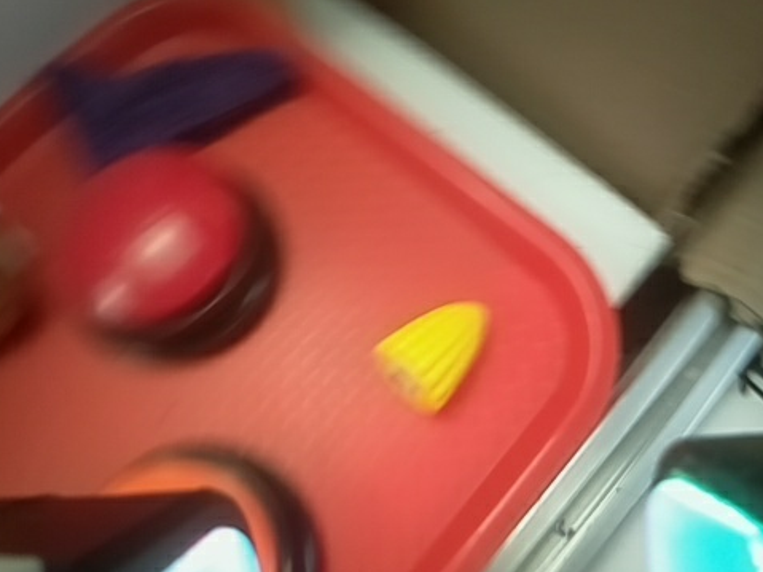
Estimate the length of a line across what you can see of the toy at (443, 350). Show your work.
Physical span ≈ 2.8 cm
Opposite edges: (413, 320), (467, 374)
Apparent span = √((467 − 413)² + (374 − 320)²) = 76 px
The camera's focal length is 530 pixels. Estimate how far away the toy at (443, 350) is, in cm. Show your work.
Depth = focal length × physical span / apparent span = 530 × 2.8 / 76 = 19.5 cm
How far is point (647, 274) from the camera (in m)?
0.233
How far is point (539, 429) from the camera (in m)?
0.201
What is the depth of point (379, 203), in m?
0.234
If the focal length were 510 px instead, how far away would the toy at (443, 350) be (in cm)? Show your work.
Depth = focal length × physical span / apparent span = 510 × 2.8 / 76 = 18.8 cm
